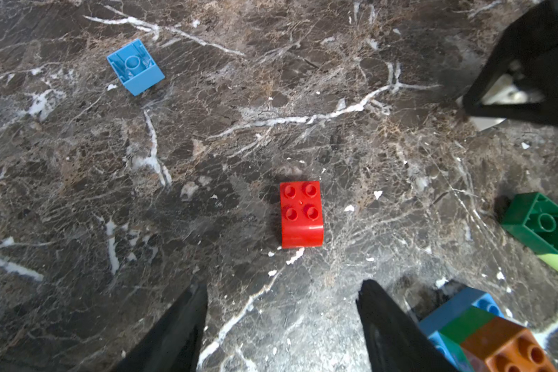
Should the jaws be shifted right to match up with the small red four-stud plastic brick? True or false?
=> True
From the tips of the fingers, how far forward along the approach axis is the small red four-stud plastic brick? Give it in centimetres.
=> 8 cm
